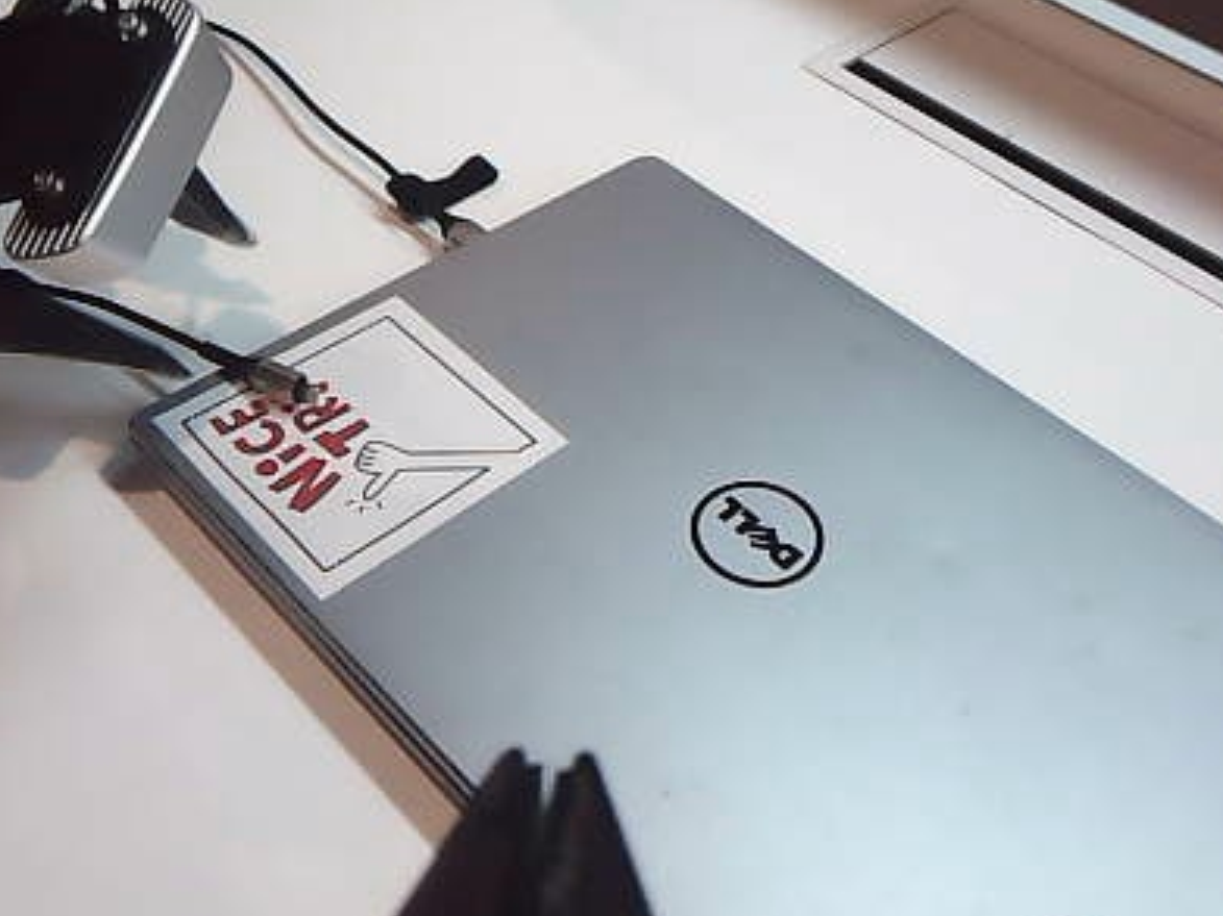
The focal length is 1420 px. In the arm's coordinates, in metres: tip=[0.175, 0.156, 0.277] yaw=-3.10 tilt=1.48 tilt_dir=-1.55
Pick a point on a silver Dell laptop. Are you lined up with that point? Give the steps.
Silver Dell laptop: pixel (796, 576)
Going straight down, the gripper lands: below the picture
Gap right in the picture: about 0.069 m
Gap up in the picture: about 0.223 m
Picture right, in the arm's axes = (cos(yaw), sin(yaw)) = (cos(-3.10), sin(-3.10)) = (-0.999, -0.042)
Picture up, in the arm's axes = (-sin(yaw), cos(yaw)) = (0.042, -0.999)
Move = gap right * picture right + gap up * picture up = 0.069 * (-0.999, -0.042) + 0.223 * (0.042, -0.999) = (-0.060, -0.226) m
New position = tip + move = (0.175, 0.156) + (-0.060, -0.226) = (0.115, -0.070) m
Length of the move = sqrt((-0.060)^2 + (-0.226)^2) = 0.234 m
Lined up (within 0.02 m)? 0.234 >= 0.02, so no
